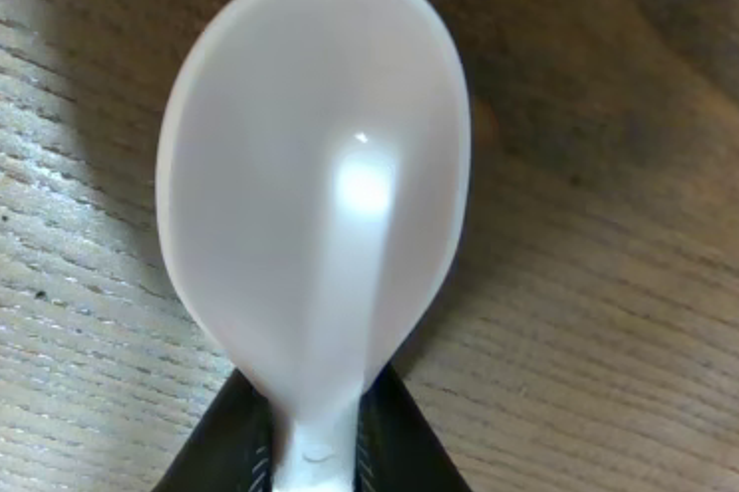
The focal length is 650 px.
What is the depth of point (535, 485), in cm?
11.3
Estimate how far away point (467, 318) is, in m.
0.090
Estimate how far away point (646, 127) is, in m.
0.073
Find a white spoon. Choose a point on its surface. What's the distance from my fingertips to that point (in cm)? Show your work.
Where the fingertips would meet: pixel (298, 395), depth ≈ 9.5 cm
White spoon: pixel (314, 139), depth ≈ 7.0 cm
Forward = object depth - fingertip depth = 7.0 - 9.5 = -2.5 cm
Right of the fingertips ≈ 0.2 cm
Down from the fingertips ≈ -3.7 cm
Distance = sqrt(forward^2 + right^2 + down^2) = sqrt((-2.5)^2 + 0.2^2 + (-3.7)^2) = 4.5 cm
